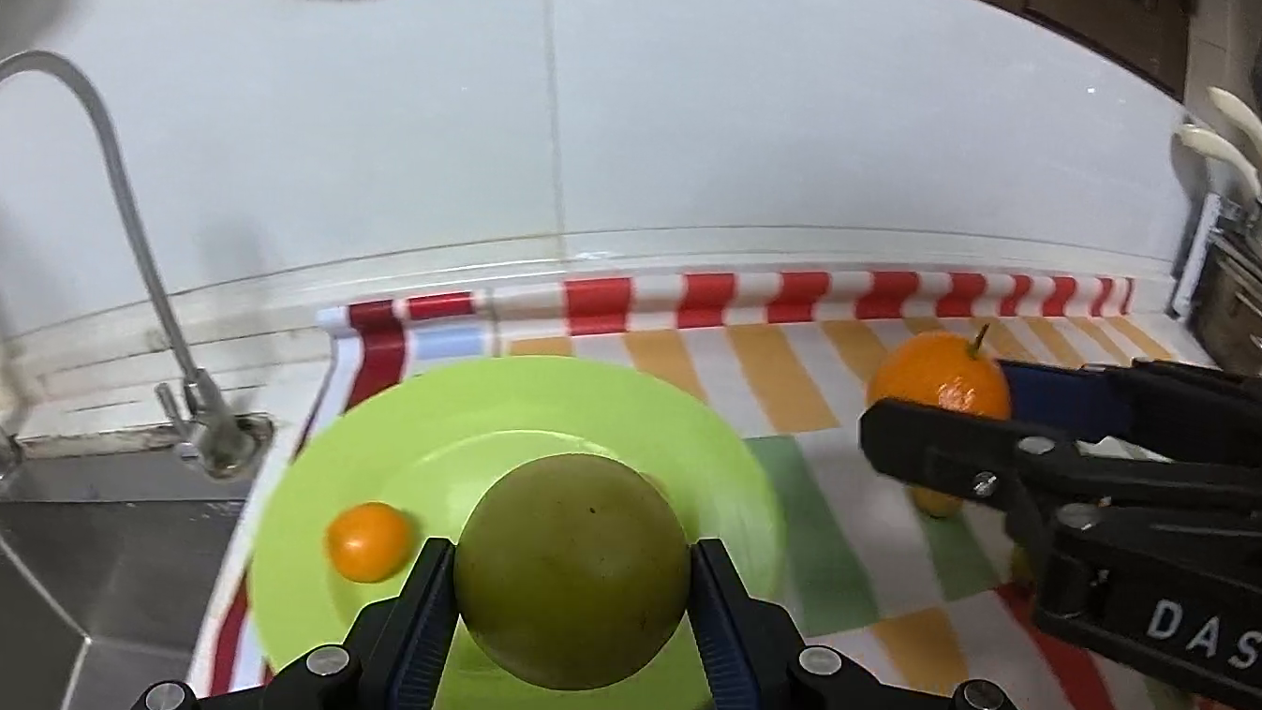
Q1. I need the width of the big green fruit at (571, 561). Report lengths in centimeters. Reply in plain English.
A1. Close to 4.4cm.

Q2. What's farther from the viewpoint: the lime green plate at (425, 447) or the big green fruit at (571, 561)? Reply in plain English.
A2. The lime green plate is more distant.

